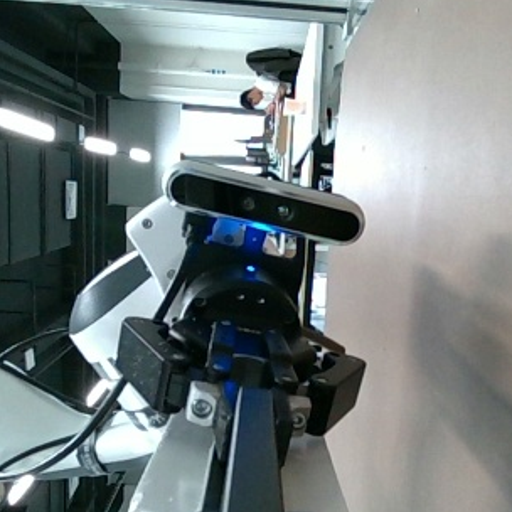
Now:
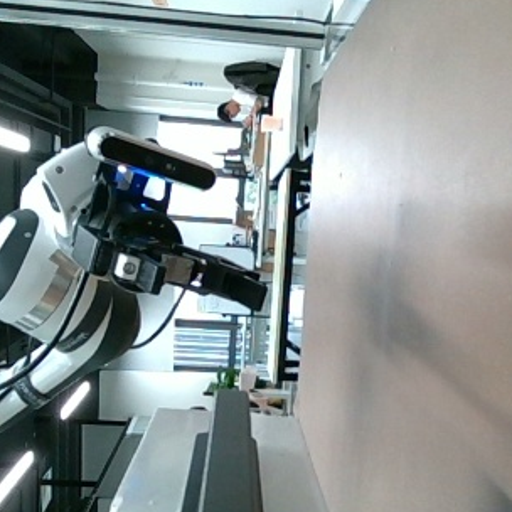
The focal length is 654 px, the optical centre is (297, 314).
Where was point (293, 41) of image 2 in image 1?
[316, 16]
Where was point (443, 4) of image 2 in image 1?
out of view
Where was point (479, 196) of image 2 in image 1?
[504, 150]
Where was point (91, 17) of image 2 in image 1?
out of view
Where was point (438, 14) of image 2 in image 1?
out of view
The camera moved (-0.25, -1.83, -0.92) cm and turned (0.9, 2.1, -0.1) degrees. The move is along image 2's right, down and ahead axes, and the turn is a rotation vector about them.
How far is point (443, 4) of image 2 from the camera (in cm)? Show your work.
Match in image 1: out of view, so can't triangulate
Estimated depth ≈ 49.8 cm
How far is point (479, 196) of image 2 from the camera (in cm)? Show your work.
Match in image 1: (504, 150)
Lens distortion: small
Without the rotation = (504, 150) rotated by (-0.9, -2.1, 0.1) degrees = (477, 163)
Parallax in y = 163 - 196 = -33 px
Pixels from centre = 163 - 314 = -151 px
Depth = (focal length × move down - pixels from centre × move ahead) / parallax = (654 × (-1.83) - (-151) × (-0.92)) / (-33) = (-1196.82 - 138.92) / (-33) = -1335.74 / (-33) = 40.5 cm
